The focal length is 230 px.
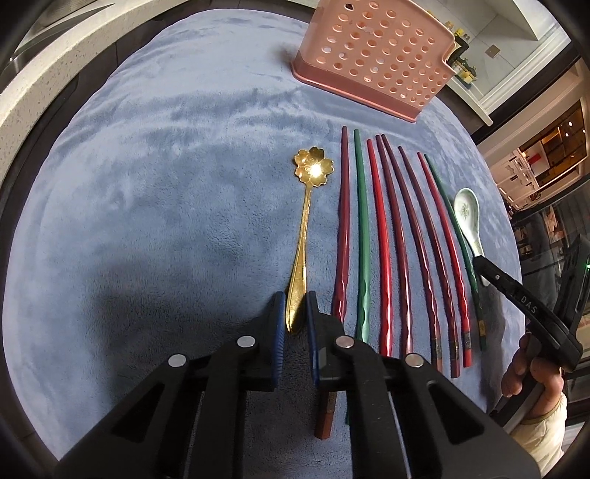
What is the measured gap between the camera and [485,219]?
0.25m

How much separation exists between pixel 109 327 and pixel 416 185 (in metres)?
0.26

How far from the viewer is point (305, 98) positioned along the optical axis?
191mm

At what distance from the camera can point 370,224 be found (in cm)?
16.2

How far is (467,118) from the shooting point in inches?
30.00

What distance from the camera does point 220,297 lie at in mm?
108

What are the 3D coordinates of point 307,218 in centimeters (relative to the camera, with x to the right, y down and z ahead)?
(0.8, -1.3, 14.2)

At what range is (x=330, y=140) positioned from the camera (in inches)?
7.01

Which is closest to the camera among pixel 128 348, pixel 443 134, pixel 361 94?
pixel 128 348

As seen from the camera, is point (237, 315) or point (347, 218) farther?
point (347, 218)

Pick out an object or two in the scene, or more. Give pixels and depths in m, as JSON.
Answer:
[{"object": "pink perforated plastic utensil holder", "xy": [375, 55], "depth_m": 0.170}, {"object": "flower-shaped bowl", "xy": [314, 167], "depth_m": 0.150}]

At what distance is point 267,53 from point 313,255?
0.26m

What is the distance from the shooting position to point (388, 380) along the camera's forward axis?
63mm

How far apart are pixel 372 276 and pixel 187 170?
13.9 centimetres

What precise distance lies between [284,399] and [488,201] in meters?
0.40

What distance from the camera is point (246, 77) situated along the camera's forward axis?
0.581 ft

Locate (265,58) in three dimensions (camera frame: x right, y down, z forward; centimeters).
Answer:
(-3.5, -21.5, 20.5)

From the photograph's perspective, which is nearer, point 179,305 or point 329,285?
point 179,305
